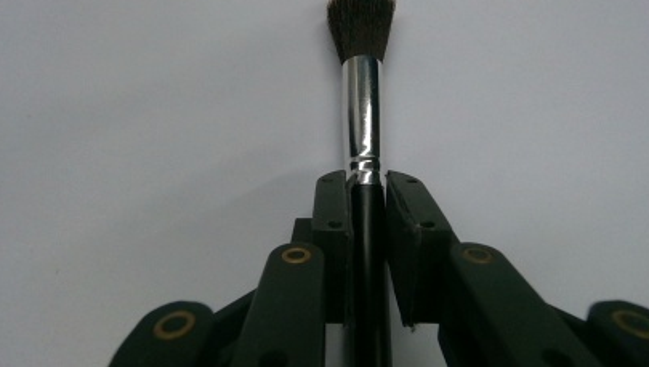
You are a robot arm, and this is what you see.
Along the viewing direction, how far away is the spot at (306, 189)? Estimated at 115 mm.
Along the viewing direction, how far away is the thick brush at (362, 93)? Estimated at 101 mm.
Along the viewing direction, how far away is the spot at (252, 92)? Estimated at 128 mm.
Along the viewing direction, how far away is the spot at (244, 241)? Estimated at 110 mm.
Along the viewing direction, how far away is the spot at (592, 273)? Estimated at 107 mm.
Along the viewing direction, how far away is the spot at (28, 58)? Estimated at 132 mm.
